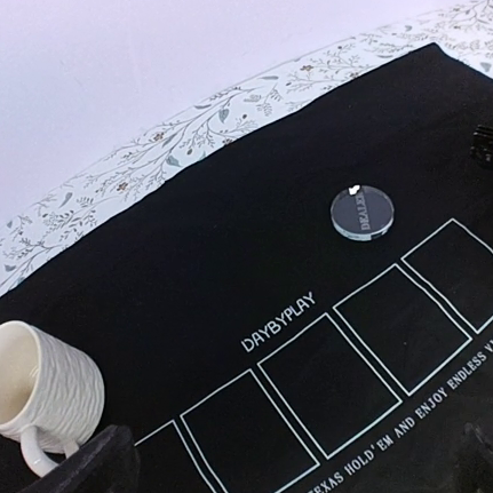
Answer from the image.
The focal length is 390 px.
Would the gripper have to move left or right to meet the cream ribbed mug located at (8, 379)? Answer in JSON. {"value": "left"}
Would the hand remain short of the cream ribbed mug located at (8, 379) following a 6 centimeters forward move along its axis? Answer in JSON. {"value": true}
